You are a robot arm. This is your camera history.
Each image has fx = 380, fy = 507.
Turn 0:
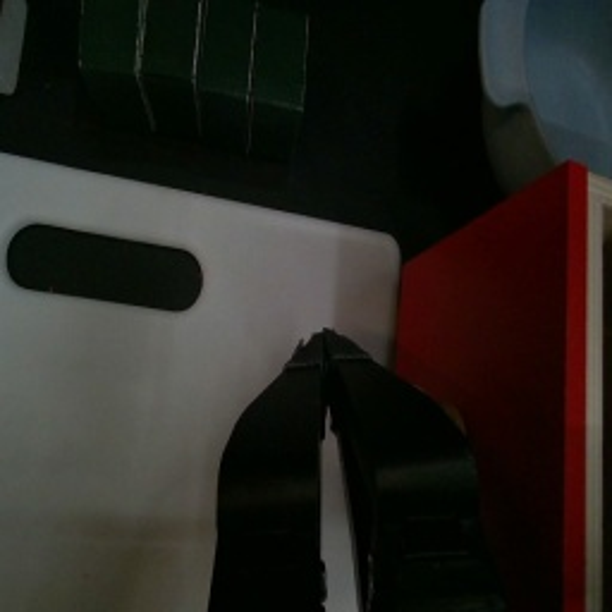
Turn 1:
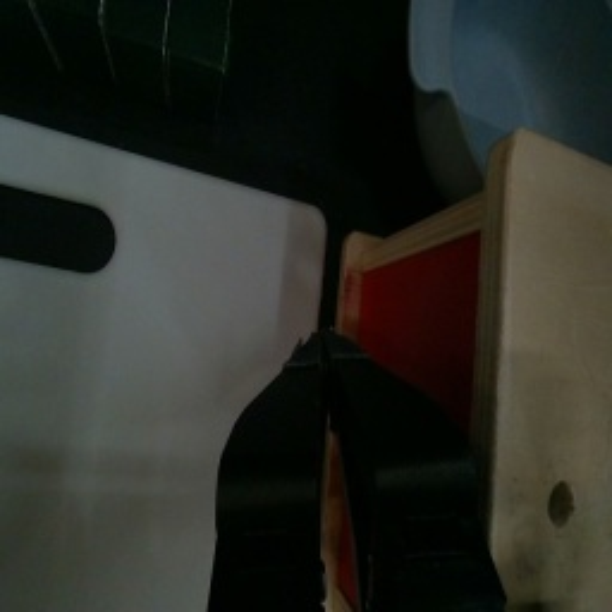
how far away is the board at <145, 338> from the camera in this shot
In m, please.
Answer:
0.181 meters.
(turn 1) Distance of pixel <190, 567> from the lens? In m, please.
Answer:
0.176 meters.
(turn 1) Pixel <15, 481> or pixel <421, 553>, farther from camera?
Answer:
Pixel <15, 481>.
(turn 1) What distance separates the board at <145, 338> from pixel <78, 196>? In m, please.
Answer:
0.059 meters.
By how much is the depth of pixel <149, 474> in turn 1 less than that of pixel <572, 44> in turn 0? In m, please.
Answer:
0.060 meters.
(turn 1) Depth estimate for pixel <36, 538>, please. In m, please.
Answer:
0.162 meters.
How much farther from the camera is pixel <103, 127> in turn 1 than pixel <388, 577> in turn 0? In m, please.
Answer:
0.109 meters.
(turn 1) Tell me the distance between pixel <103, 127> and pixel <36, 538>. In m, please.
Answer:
0.144 meters.
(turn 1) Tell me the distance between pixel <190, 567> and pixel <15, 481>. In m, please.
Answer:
0.081 meters.
